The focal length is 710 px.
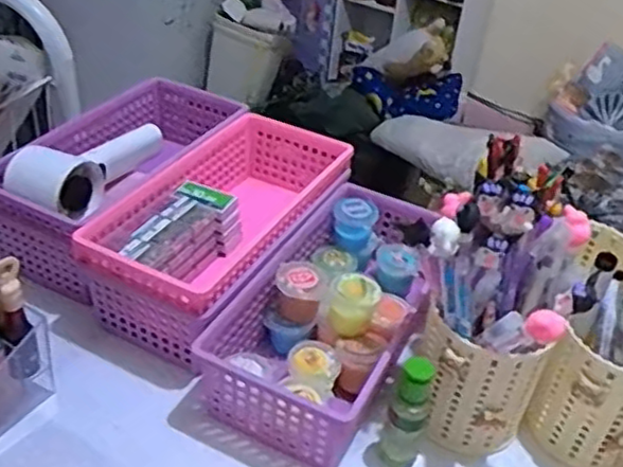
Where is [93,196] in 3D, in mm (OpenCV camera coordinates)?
(-175, -30, 563)

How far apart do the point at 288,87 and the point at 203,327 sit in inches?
74.73

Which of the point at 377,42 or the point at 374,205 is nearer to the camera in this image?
the point at 374,205

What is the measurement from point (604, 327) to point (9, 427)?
40.7 centimetres

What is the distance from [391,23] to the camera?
7.999 ft

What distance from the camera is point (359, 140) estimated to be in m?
2.280

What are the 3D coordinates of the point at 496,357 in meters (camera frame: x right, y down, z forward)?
(0.115, 0.077, 0.441)

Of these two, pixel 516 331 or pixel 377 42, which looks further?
pixel 377 42

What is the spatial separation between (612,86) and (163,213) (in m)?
1.930

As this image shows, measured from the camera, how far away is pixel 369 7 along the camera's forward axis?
2.425m

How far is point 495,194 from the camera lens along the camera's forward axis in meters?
0.453

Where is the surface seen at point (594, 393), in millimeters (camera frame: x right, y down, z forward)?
(180, 102, 452)

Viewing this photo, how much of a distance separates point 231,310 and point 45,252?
0.553 ft

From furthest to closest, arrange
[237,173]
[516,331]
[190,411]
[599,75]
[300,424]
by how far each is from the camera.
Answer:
1. [599,75]
2. [237,173]
3. [190,411]
4. [300,424]
5. [516,331]

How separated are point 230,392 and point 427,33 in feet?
6.200

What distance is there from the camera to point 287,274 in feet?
1.720

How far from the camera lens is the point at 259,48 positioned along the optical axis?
2.200 metres

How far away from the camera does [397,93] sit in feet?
7.156

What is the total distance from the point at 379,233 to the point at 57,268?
273mm

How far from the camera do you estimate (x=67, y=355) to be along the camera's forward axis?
20.61 inches

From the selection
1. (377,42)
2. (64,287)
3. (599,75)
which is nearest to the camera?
(64,287)

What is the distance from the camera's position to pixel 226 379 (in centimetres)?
46.0

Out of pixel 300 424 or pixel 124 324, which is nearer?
pixel 300 424
